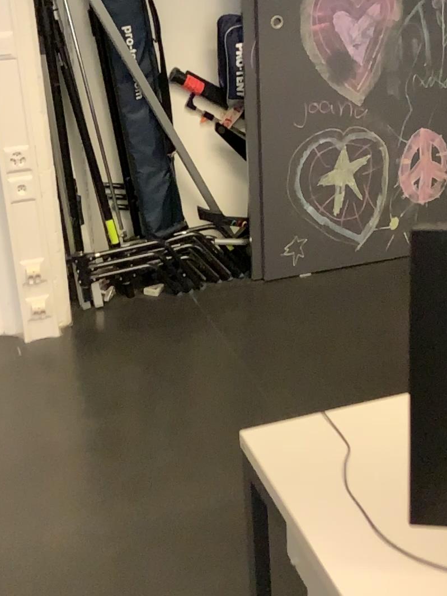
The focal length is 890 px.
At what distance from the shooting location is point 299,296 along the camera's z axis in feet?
11.7

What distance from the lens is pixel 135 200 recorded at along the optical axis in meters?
3.55

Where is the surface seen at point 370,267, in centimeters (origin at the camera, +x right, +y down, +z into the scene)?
(62, -13, 379)

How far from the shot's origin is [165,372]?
10.1 feet

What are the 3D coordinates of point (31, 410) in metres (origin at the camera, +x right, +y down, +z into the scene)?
(-0.62, 0.36, 2.89)

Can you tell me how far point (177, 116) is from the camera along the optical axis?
3605 millimetres

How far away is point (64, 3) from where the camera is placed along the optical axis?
3.11 meters

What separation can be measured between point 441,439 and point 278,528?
2.66 feet

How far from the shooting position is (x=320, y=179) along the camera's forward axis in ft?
11.7

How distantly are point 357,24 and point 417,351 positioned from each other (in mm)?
2688

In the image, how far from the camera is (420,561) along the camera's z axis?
1166 millimetres

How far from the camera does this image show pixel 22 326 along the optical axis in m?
3.36

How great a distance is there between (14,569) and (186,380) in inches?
37.3

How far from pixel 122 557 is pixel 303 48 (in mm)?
1962

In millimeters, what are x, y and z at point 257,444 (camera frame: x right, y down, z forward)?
(52, 225, 1414)

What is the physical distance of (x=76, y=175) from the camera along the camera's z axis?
3331 mm
